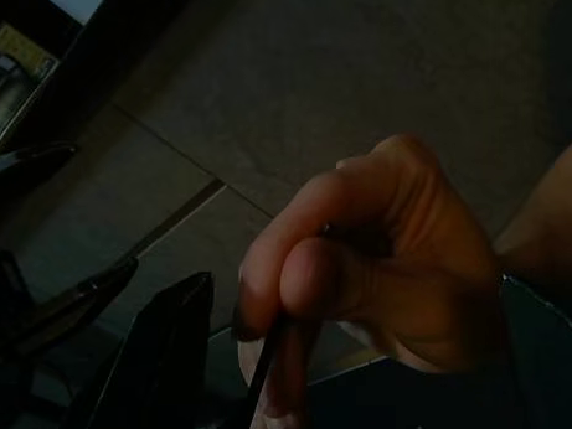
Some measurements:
From this vantage point, how far off is pixel <183, 143>? -> Around 670 mm
What's the depth to pixel <405, 154>? -> Around 161 mm
For this photo, is pixel <484, 110> or pixel <84, 309> closer to the camera? -> Pixel <84, 309>
Tell me if pixel <527, 383> is nearer to the camera than 40 mm. -> No
How far away from the viewer does pixel <339, 24> sit? -> Around 540 mm
Compute the depth of pixel <321, 291> in camera coordinates. -> Around 120 mm
How far apart are pixel <484, 110> and pixel <183, 143> in real space, point to point? -> Around 391 mm
